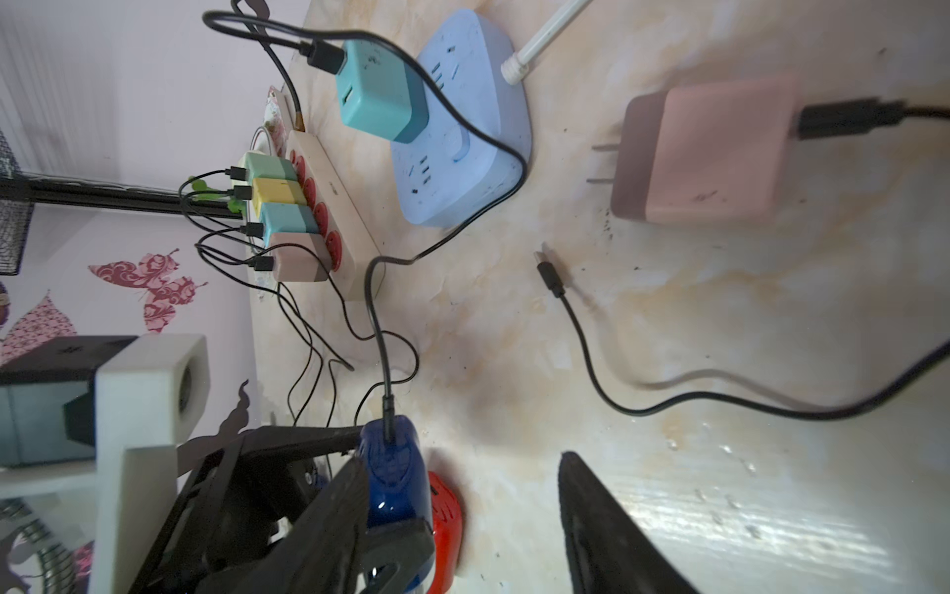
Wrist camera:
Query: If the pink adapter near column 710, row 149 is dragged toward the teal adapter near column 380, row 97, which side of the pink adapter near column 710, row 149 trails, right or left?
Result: right
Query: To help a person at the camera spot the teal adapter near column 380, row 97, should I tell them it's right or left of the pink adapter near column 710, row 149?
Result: left
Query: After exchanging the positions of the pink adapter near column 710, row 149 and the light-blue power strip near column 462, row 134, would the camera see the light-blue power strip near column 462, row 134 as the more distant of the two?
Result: no
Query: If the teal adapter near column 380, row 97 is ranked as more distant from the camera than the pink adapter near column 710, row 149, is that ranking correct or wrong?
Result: correct
